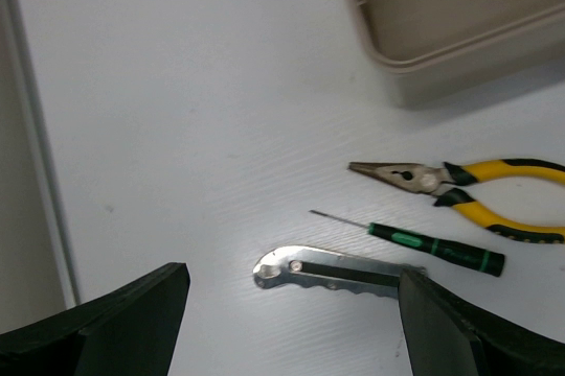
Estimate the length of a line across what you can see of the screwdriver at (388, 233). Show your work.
Real span ≈ 14.5 cm
Opposite edges: (310, 211), (502, 266)
Apparent span = √((502 − 310)² + (266 − 211)²) = 200 px
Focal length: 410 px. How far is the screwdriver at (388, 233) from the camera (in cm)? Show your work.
Depth = focal length × real span ÷ apparent span = 410 × 14.5 ÷ 200 = 29.7 cm
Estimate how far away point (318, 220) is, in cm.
32.6
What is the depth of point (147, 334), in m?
0.114
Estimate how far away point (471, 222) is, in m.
0.299
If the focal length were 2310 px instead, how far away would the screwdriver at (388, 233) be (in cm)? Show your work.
Depth = focal length × real span ÷ apparent span = 2310 × 14.5 ÷ 200 = 167.5 cm
